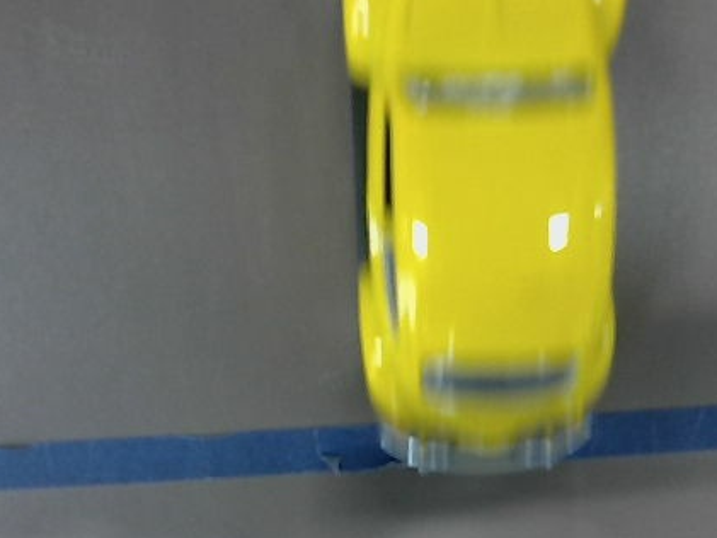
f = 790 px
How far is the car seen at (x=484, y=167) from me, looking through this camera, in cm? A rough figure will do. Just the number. 12
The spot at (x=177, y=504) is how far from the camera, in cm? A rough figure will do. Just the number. 16
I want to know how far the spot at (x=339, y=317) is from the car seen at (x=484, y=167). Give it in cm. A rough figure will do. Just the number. 5
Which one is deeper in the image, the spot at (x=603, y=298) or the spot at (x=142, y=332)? spot at (x=142, y=332)
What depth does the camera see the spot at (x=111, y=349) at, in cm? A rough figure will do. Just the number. 16
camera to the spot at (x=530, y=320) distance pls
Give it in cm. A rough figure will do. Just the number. 12
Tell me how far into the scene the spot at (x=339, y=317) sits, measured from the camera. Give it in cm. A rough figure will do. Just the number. 16
